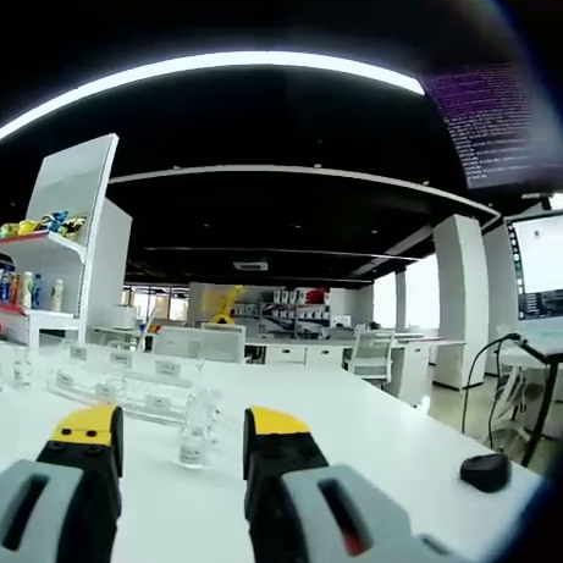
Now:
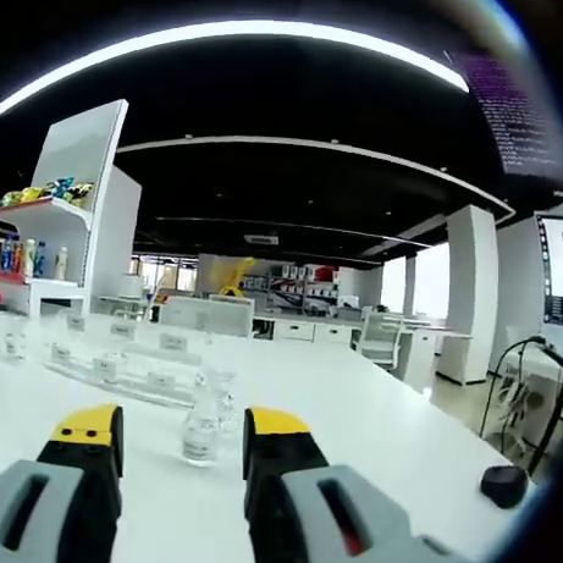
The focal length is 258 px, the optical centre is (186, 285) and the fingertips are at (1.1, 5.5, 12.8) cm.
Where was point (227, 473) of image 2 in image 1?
[218, 474]
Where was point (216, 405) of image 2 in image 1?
[206, 416]
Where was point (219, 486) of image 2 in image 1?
[214, 488]
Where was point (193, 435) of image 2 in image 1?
[188, 442]
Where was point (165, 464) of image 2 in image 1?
[163, 468]
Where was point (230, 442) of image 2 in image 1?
[219, 451]
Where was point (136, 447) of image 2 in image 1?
[135, 454]
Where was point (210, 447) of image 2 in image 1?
[202, 453]
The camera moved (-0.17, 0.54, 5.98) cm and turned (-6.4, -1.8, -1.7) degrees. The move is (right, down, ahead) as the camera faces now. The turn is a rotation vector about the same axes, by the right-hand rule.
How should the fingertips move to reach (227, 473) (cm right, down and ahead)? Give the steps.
Match in image 1: (218, 474)
Lens distortion: too large to triangulate
Depth ~ 23.0 cm
Right of the camera ~ 4.6 cm
Down from the camera ~ 21.0 cm
Offset = (right, down, depth) - fingertips = (4.6, 21.0, 23.0) - (1.1, 5.5, 12.8) = (3.5, 15.5, 10.2) cm
Would the fingertips close on that exact spot? no
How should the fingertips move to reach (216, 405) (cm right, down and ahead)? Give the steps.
Match in image 1: (206, 416)
Lens distortion: too large to triangulate
Depth ~ 26.3 cm
Right of the camera ~ 3.3 cm
Down from the camera ~ 13.4 cm
Offset = (right, down, depth) - fingertips = (3.3, 13.4, 26.3) - (1.1, 5.5, 12.8) = (2.2, 7.9, 13.5) cm
Would the fingertips close on that exact spot? no
